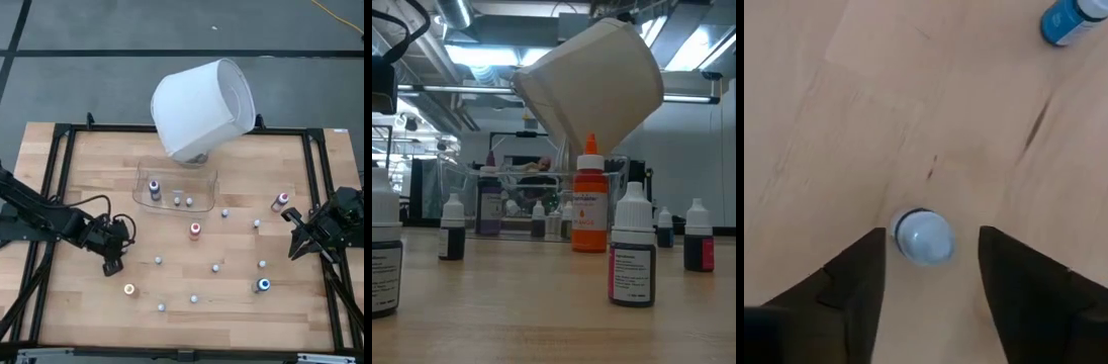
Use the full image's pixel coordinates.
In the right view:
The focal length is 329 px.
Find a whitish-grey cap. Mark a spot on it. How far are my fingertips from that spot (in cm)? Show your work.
Where the fingertips would meet: pixel (924, 243), depth ≈ 11.0 cm
Whitish-grey cap: pixel (920, 236), depth ≈ 11.8 cm
Ahead = object depth − fingertip depth = 11.8 − 11.0 = 0.8 cm
Right of the fingertips ≈ 0.0 cm
Down from the fingertips ≈ -0.1 cm
Straight-line distance = √(ahead² + right² + down²) = √(0.8² + 0.0² + (-0.1)²) = 0.8 cm
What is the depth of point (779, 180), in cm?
13.2
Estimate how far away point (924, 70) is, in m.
0.141
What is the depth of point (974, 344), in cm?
13.8
